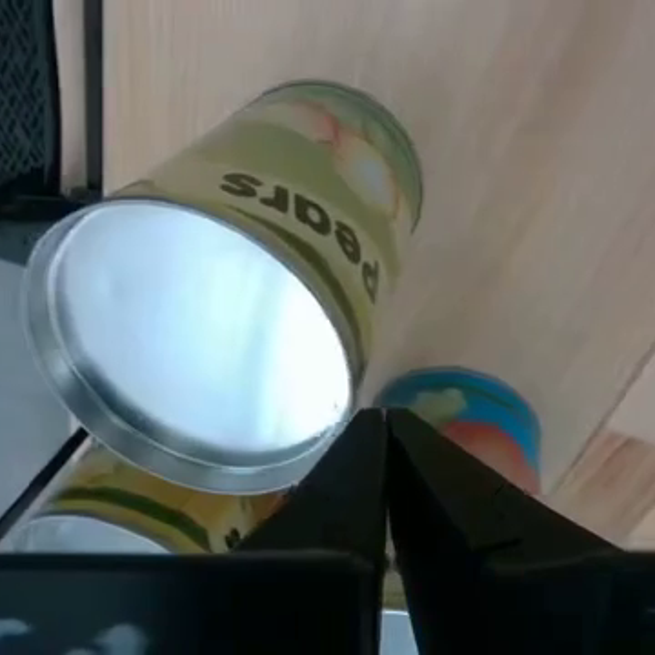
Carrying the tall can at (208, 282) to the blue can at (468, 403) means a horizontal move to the right in the frame.
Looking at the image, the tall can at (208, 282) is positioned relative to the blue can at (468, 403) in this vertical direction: up.
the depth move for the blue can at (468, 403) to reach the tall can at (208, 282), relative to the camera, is closer
